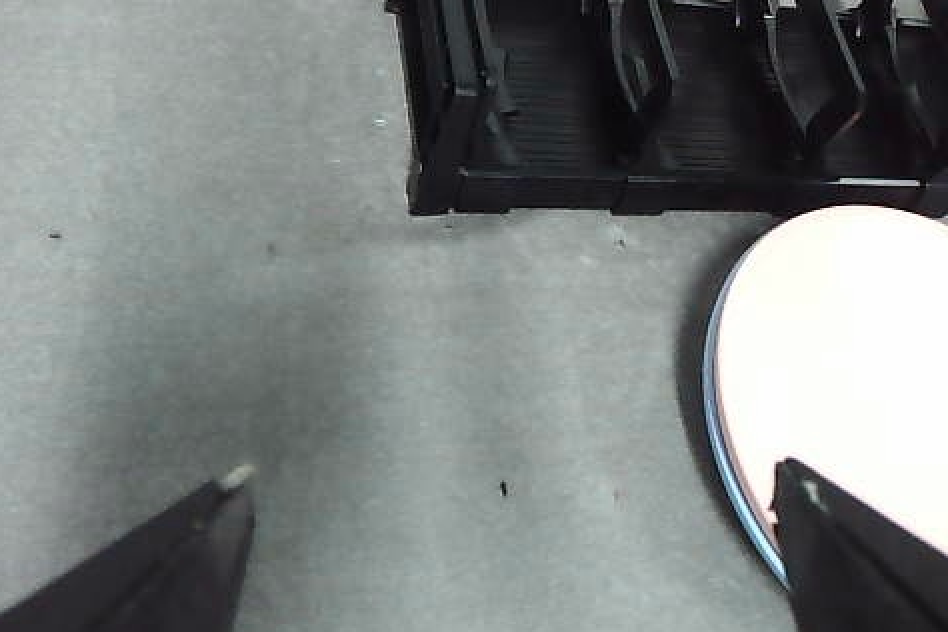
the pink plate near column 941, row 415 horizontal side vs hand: Right
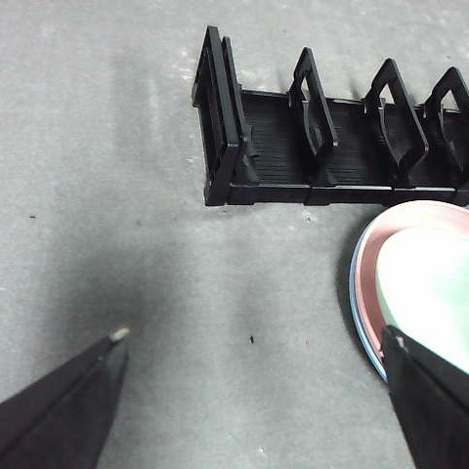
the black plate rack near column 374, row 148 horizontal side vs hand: Right
